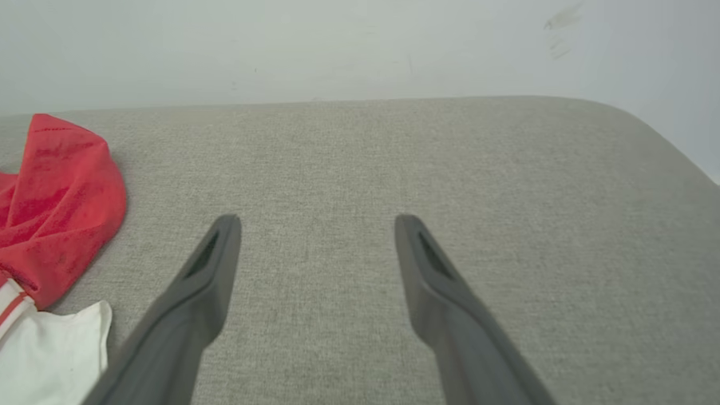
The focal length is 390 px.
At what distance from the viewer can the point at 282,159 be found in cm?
32.4

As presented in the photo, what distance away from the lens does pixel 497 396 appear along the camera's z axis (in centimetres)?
6.7

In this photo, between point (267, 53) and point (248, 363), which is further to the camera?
point (267, 53)

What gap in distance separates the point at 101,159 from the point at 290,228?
0.16 metres

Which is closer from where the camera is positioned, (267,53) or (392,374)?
(392,374)

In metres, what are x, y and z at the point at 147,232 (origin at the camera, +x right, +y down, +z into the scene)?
(-0.145, 0.020, 0.253)

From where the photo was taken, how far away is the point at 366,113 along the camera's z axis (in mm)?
401

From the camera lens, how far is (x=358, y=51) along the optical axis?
22.72 inches

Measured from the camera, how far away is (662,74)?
618 millimetres

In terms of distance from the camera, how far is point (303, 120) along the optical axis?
387 millimetres

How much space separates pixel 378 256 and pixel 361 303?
3.6cm

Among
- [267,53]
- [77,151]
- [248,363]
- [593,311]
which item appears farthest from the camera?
[267,53]

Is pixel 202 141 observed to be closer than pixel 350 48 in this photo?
Yes

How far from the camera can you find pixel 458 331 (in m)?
0.08

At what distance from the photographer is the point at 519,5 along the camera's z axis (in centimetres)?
54.9

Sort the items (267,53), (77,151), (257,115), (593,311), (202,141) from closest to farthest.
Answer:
1. (593,311)
2. (77,151)
3. (202,141)
4. (257,115)
5. (267,53)

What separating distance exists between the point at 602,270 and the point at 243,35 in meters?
0.52

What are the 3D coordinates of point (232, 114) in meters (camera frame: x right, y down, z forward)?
(-0.136, -0.094, 0.407)

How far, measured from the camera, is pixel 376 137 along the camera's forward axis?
1.163ft

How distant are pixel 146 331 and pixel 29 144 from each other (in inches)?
11.51

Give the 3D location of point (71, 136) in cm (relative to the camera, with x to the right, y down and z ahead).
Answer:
(-22.7, -5.3, 28.4)

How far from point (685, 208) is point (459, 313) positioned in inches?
11.86

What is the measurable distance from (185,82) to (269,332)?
52.0 cm
